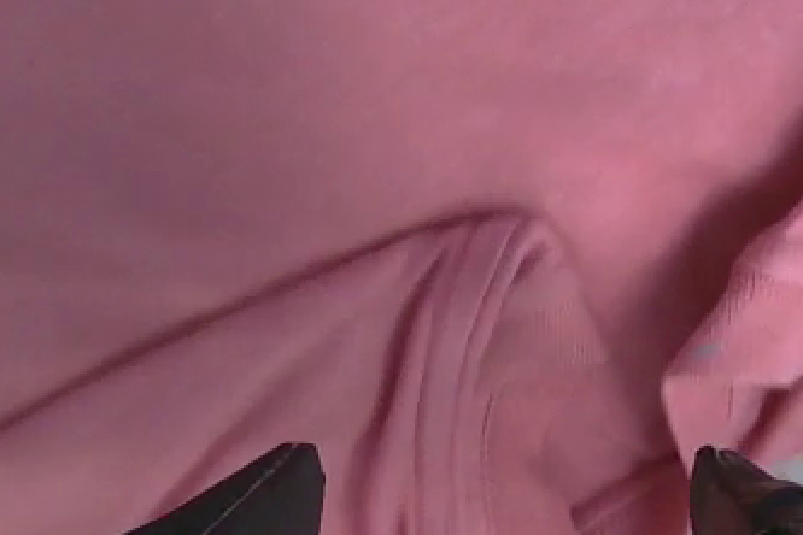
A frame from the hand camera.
[request] What's the straight-line gap from fingertip to the fabric at (512,145), in cm?
[reply] Approx. 6.4 centimeters
